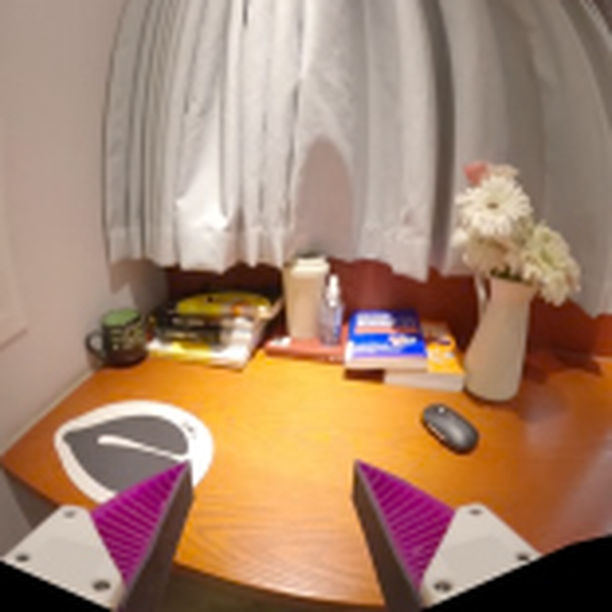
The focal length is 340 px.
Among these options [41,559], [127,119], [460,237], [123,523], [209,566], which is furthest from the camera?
[127,119]

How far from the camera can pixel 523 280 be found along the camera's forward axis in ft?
1.52

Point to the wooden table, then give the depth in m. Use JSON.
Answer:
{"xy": [300, 445], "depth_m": 0.450}

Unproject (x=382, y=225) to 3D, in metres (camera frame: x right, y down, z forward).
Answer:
(0.158, -0.165, 0.679)

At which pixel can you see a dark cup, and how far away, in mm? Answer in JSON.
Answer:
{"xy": [119, 339], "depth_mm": 582}

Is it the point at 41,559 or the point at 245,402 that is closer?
the point at 41,559

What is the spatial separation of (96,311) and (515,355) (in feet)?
2.60

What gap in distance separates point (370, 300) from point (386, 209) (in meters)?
0.21

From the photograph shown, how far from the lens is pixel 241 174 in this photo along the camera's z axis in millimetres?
532

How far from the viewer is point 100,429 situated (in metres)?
0.44

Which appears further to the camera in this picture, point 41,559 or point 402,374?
point 402,374

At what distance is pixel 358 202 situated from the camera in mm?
648

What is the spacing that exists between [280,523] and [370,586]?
5.06 inches

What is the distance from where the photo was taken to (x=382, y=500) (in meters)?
0.11

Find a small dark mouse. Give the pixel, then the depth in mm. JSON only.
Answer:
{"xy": [449, 425], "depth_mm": 452}

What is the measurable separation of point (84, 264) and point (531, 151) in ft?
2.95

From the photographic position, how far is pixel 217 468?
0.40 m

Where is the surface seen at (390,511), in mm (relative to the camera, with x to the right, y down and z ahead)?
(32, 71, 103)

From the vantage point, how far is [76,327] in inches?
21.30

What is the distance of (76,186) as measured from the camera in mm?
495

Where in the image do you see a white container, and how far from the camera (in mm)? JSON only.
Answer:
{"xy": [311, 296], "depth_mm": 660}
